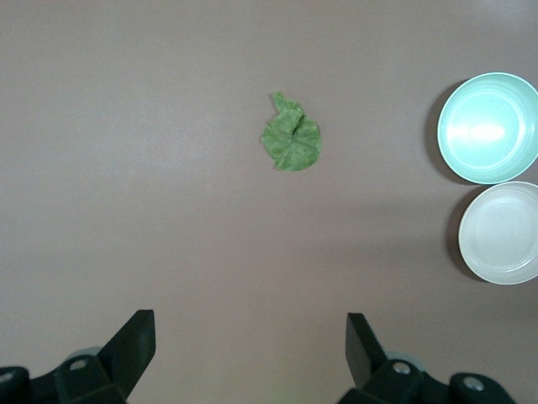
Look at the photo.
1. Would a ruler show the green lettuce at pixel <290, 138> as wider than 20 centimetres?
No.
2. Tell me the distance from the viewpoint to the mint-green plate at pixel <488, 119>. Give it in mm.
604 millimetres from the camera.
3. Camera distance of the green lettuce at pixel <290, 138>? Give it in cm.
Approximately 60.6 centimetres.
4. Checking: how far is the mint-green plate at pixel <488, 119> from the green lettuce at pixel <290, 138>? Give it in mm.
roughly 373 millimetres
